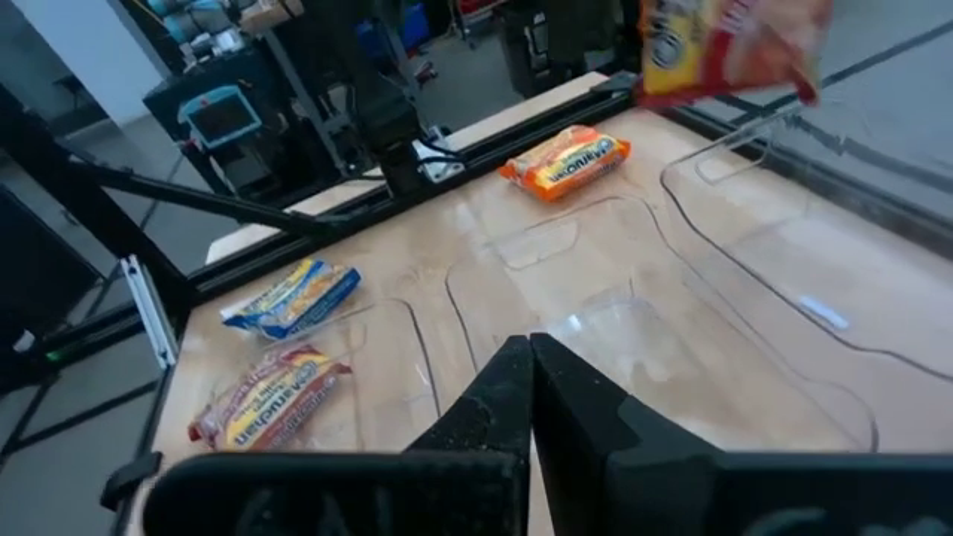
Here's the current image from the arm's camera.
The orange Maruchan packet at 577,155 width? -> Approx. 0.124 metres
